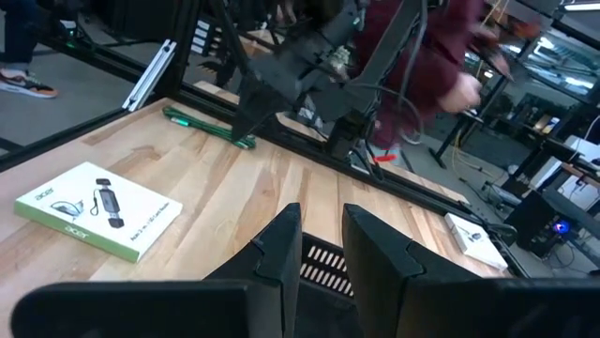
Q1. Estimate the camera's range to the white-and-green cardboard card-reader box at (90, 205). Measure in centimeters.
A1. Estimated at 28.8 cm.

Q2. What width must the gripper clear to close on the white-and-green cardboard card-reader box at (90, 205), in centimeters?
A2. Best guess: 11.8 cm.

